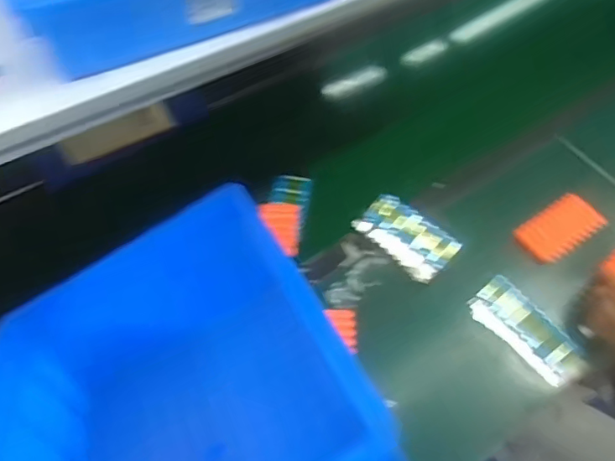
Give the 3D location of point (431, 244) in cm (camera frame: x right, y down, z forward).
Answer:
(20.7, 2.3, 88.0)

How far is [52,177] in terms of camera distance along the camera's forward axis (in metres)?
0.881

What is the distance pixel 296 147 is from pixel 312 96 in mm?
154

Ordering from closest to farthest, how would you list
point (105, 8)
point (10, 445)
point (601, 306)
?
1. point (105, 8)
2. point (10, 445)
3. point (601, 306)

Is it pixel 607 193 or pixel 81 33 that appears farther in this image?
pixel 607 193

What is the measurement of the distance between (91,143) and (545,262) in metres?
0.807

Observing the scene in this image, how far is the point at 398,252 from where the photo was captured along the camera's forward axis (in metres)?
0.924

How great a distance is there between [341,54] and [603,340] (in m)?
1.108

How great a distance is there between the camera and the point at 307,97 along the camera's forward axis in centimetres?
148.0

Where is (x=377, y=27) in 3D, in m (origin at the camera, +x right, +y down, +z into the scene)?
(0.194, -0.567, 1.473)

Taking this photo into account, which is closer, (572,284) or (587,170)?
(572,284)

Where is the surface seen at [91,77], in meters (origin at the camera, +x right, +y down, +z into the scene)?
(-0.173, -0.122, 0.424)

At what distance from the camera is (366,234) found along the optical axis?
0.932m

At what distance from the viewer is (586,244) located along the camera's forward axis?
87.3 centimetres

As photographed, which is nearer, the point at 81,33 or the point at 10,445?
the point at 81,33

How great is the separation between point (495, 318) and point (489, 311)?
0.017 meters

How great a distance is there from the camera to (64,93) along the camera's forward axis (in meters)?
0.421

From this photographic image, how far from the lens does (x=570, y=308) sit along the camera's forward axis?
921mm

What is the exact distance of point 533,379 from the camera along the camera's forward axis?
84.1 cm

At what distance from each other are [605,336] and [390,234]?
1.212ft

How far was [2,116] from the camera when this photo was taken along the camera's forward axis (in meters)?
0.414

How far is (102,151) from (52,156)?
0.259 feet

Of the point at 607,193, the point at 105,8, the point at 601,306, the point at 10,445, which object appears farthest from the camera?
the point at 607,193
